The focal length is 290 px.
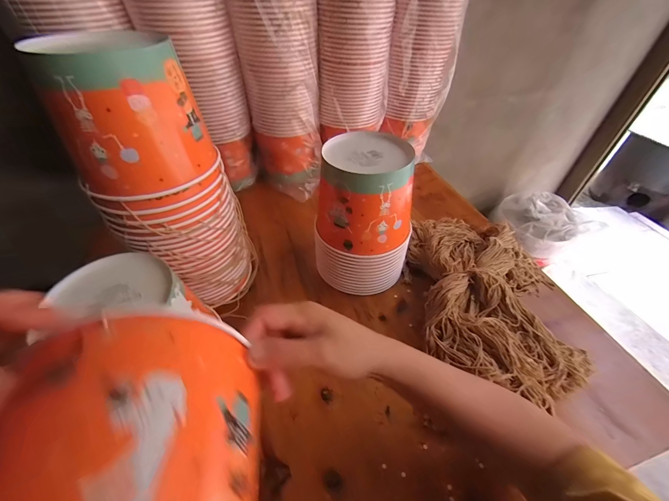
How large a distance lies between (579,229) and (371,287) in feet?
3.36

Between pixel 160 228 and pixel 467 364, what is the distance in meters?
0.43

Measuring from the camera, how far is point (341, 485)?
32.7 cm

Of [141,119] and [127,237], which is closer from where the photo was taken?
[141,119]

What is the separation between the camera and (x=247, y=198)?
733 millimetres

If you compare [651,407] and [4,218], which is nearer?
[651,407]

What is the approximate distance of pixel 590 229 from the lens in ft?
3.42

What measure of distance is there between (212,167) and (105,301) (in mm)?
198

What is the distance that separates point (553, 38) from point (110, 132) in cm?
120.3

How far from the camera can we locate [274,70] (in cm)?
56.5

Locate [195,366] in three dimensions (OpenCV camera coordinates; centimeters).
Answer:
(-8.2, 6.8, 16.8)

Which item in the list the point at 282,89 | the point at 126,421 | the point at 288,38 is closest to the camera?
the point at 126,421

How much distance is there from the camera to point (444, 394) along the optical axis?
25.0 cm

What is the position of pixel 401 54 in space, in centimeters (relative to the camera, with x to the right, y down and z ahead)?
(14.9, -44.0, 64.2)

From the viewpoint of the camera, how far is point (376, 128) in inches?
28.14

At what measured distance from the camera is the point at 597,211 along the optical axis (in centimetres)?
213.5

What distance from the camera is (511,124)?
105.4 centimetres

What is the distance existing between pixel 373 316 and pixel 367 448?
0.18 meters

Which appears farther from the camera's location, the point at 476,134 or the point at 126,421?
the point at 476,134

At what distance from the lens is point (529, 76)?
3.135 ft

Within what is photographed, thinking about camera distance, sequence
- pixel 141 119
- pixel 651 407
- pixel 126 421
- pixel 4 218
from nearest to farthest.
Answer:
1. pixel 126 421
2. pixel 141 119
3. pixel 651 407
4. pixel 4 218

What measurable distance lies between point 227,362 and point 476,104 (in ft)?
3.79

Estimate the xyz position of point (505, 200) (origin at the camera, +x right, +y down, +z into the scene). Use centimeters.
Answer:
(73.3, -21.6, 122.5)
